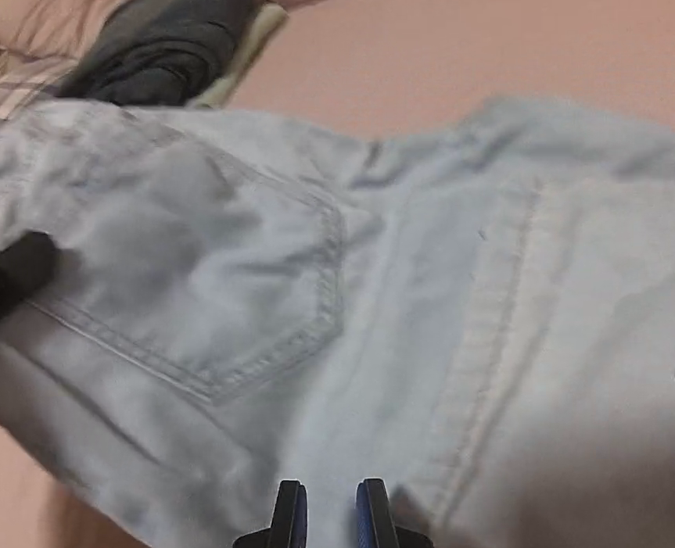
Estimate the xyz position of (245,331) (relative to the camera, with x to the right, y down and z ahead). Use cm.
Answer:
(-3.2, 1.9, 16.4)

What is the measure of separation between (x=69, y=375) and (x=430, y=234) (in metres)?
0.139

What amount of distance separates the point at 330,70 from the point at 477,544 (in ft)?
1.019

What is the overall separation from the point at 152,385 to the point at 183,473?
30 millimetres

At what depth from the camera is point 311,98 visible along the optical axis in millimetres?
312

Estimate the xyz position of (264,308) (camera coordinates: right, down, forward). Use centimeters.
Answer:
(-2.6, 1.2, 17.2)

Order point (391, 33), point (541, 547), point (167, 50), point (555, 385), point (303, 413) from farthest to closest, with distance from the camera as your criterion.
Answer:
1. point (167, 50)
2. point (391, 33)
3. point (303, 413)
4. point (555, 385)
5. point (541, 547)

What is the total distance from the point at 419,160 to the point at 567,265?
8.7cm

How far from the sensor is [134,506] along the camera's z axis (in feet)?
0.416

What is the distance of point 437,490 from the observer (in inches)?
4.70

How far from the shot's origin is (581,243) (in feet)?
0.482

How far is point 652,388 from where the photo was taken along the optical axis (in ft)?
0.356

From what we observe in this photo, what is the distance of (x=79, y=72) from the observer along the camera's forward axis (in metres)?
0.420

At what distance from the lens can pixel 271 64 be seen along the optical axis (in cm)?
39.8

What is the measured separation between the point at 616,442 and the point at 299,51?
0.378m

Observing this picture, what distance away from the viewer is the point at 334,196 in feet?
0.695

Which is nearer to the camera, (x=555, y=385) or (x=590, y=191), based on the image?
(x=555, y=385)

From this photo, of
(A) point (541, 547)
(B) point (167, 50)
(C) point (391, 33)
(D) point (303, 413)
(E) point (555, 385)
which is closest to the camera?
(A) point (541, 547)

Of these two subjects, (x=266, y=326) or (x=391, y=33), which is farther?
(x=391, y=33)

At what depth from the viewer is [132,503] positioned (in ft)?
0.417

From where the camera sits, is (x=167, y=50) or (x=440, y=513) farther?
(x=167, y=50)

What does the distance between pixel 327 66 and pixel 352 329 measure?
24.0cm

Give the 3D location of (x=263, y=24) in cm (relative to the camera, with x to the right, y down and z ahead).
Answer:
(-7.7, -27.7, 47.7)
